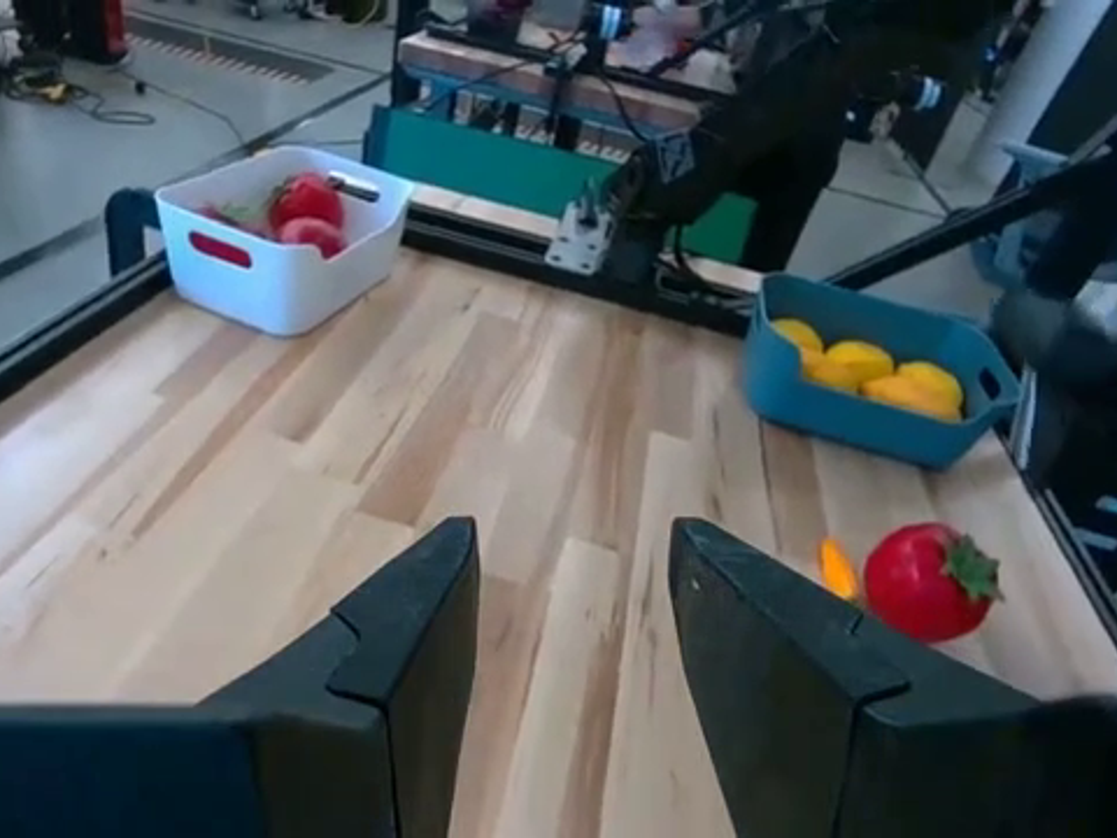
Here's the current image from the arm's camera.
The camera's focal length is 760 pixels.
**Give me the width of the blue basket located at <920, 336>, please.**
roughly 20.2 centimetres

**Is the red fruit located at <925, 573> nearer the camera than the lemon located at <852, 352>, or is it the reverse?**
the red fruit

